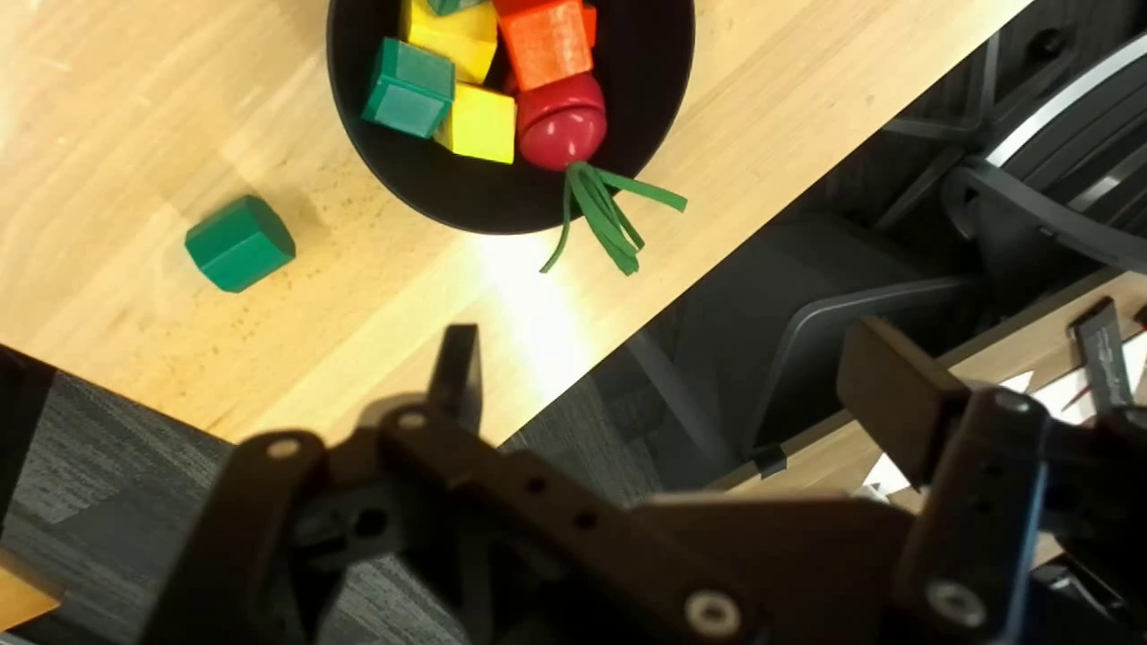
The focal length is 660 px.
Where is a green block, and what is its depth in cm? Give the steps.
Location: (239, 243)
Endpoints: (199, 269), (280, 219)
Apparent size = √((280 - 199)² + (269 - 219)²) = 95 px
Actual size ≈ 4.8 cm
Depth = focal length × actual size / apparent size = 660 × 4.8 / 95 = 33.3 cm
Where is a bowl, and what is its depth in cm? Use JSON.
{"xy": [476, 200], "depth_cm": 34.6}
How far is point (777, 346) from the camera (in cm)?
110.3
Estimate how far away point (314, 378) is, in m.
0.44
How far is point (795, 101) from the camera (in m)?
0.43
